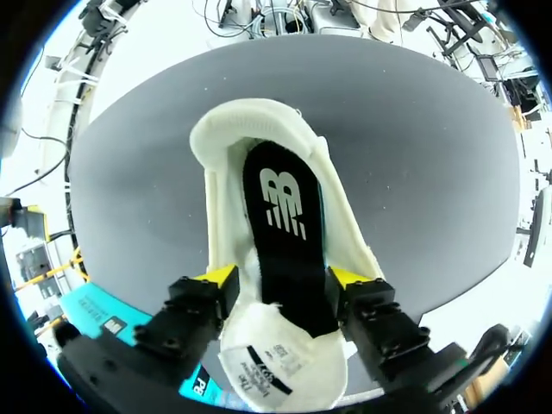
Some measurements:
1. What distance separates the point at (158, 70) from the camera, in centimetres? Answer in JSON.
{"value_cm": 17.4}
2. Estimate depth: the point at (412, 144). (Unit: centimetres) Answer in JSON.
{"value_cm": 15.8}
3. How far is the point at (389, 264) from me, looking through this camera, in centimetres? Answer in JSON.
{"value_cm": 17.6}
